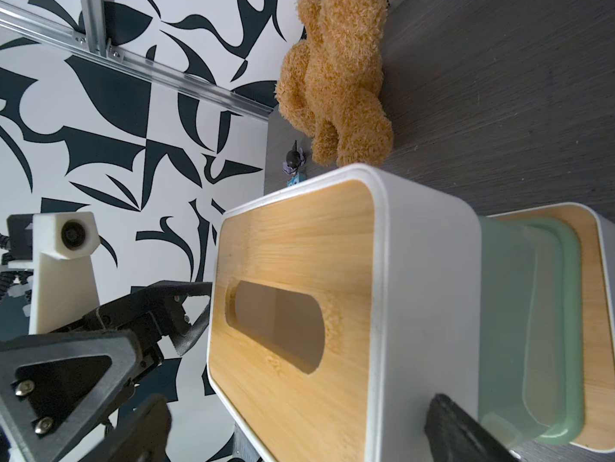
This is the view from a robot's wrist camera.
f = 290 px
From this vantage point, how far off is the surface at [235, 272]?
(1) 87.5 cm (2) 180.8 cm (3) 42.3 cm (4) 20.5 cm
4
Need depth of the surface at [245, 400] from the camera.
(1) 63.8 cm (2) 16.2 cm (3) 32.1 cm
2
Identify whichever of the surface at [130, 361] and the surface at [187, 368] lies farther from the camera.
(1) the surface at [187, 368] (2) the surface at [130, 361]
1
